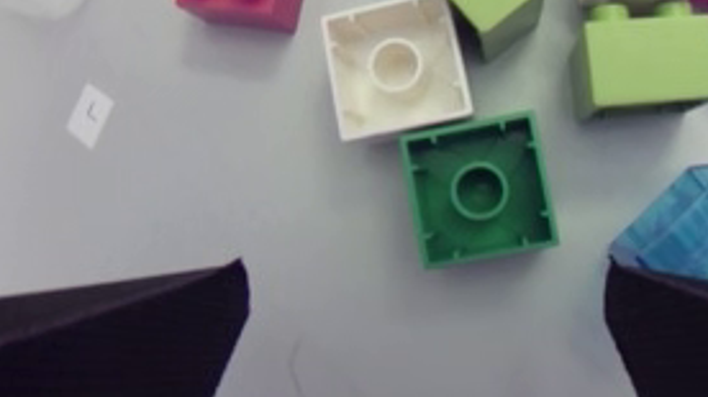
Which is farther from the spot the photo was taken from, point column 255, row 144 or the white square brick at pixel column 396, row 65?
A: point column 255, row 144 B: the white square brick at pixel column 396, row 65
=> A
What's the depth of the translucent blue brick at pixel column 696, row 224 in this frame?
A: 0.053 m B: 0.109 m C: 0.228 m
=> B
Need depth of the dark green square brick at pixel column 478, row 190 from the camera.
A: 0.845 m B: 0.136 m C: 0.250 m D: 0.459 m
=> B
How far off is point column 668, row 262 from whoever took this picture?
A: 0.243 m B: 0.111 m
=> B
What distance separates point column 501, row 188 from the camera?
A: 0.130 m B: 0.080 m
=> A
